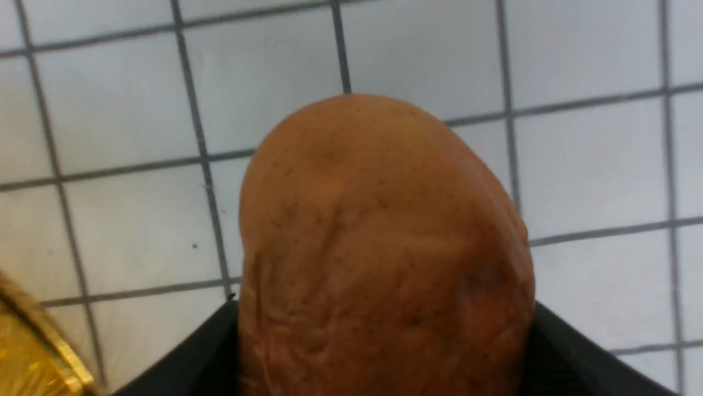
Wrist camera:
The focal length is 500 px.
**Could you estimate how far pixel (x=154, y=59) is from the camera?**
149 millimeters

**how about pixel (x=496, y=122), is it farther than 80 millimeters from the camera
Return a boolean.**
True

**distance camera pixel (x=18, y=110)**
153 millimeters

